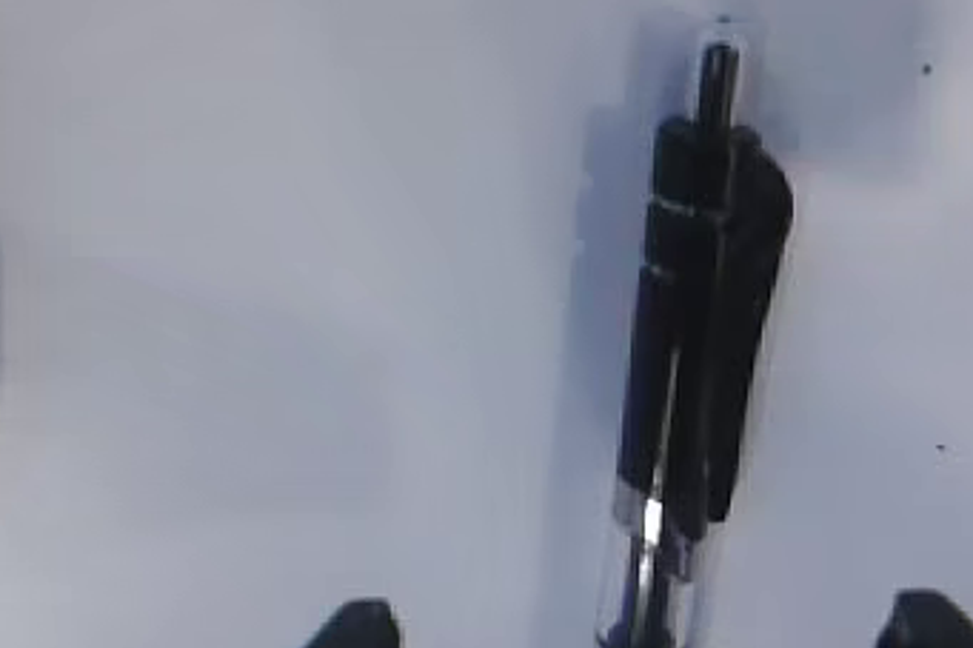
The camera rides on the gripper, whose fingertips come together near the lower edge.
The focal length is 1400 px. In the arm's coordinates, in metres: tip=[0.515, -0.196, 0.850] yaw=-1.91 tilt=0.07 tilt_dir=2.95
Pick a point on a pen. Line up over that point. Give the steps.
Pen: pixel (717, 215)
Going straight down, the gripper lands at: (620, 386)
Gap right in the picture ≈ 0.011 m
Gap up in the picture ≈ 0.021 m
Picture right, in the arm's axes = (cos(yaw), sin(yaw)) = (cos(-1.91), sin(-1.91)) = (-0.333, -0.943)
Picture up, in the arm's axes = (-sin(yaw), cos(yaw)) = (0.943, -0.333)
Move = gap right × picture right + gap up × picture up = 0.011 × (-0.333, -0.943) + 0.021 × (0.943, -0.333) = (0.016, -0.017) m
Target = tip + move = (0.515, -0.196) + (0.016, -0.017) = (0.531, -0.213) m
Length of the move = √(0.016² + (-0.017)²) = 0.023 m
Lined up to begin with (within 0.02 m)? 0.023 ≥ 0.02, so no
